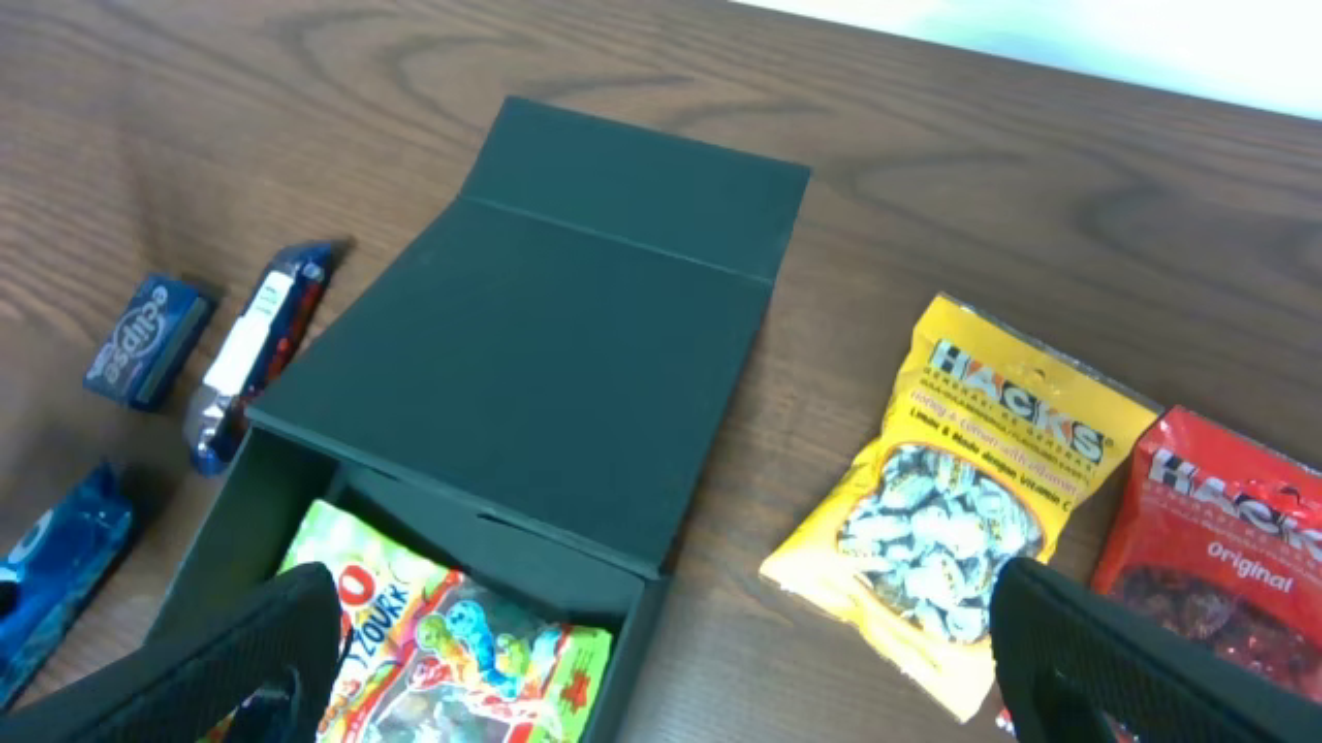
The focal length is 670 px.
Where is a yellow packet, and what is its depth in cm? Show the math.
Position in the image: (1013, 426)
Edge pixels: (868, 640), (1046, 347)
Apparent size = √((1046 - 868)² + (640 - 347)²) = 343 px
Actual size ≈ 16.6 cm
Depth = focal length · actual size / apparent size = 670 · 16.6 / 343 = 32.4 cm
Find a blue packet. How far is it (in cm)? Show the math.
Position in the image: (131, 374)
Edge pixels: (116, 402), (183, 283)
Apparent size = √((183 - 116)² + (402 - 283)²) = 137 px
Actual size ≈ 7.7 cm
Depth = focal length · actual size / apparent size = 670 · 7.7 / 137 = 37.7 cm
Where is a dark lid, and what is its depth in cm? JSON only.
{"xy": [521, 374], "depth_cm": 32.4}
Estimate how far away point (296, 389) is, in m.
0.309
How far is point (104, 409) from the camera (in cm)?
40.3
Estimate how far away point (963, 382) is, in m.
0.321
